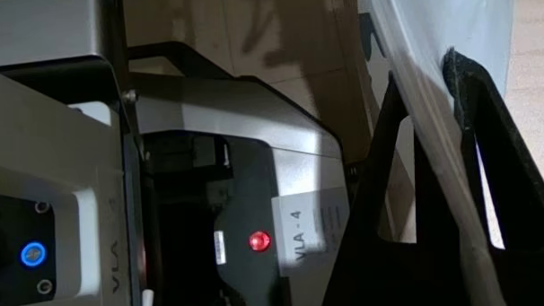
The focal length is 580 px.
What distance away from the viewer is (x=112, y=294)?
40.2 centimetres

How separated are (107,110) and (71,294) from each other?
0.412 ft

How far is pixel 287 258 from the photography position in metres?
0.78

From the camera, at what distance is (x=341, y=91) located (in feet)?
3.46

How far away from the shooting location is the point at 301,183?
790 millimetres

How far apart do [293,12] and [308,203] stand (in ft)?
1.52

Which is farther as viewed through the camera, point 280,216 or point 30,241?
point 280,216

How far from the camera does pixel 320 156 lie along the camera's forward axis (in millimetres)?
792

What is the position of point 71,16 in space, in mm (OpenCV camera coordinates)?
(-142, -101, 445)

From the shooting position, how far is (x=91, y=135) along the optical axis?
39.7 centimetres

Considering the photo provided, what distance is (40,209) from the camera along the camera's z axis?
1.462ft

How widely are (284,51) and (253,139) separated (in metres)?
0.33

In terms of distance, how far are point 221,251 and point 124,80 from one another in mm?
376

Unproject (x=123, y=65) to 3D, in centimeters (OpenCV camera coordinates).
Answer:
(-11.2, -7.0, 47.4)

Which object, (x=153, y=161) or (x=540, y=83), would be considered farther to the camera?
(x=153, y=161)

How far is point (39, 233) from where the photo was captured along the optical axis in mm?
446

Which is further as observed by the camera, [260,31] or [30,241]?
[260,31]

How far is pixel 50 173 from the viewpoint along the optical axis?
0.34 m

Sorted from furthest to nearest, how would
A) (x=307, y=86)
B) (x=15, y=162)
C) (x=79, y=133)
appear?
(x=307, y=86)
(x=79, y=133)
(x=15, y=162)

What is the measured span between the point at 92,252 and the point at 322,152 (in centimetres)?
44.5

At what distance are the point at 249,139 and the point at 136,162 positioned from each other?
35.0 cm

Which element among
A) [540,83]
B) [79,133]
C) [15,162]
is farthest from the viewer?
[79,133]

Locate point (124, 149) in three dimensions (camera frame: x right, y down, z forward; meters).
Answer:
(-0.104, -0.005, 0.453)
